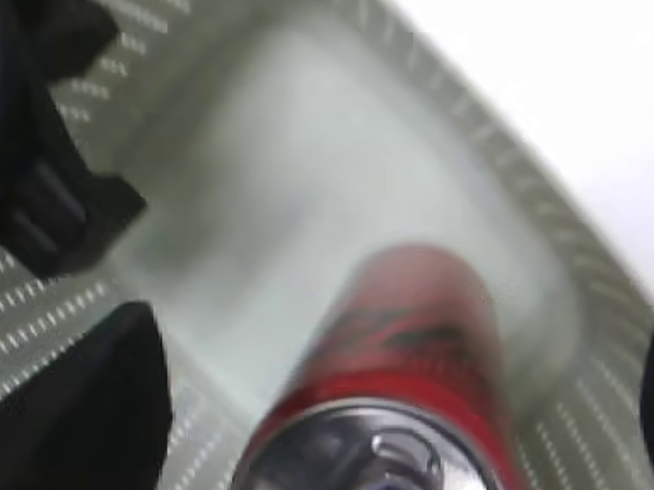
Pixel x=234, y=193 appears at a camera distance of 35 cm.
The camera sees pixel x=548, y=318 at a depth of 33 cm.
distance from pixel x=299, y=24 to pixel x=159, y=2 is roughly 5 cm
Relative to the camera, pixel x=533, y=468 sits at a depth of 34 cm.
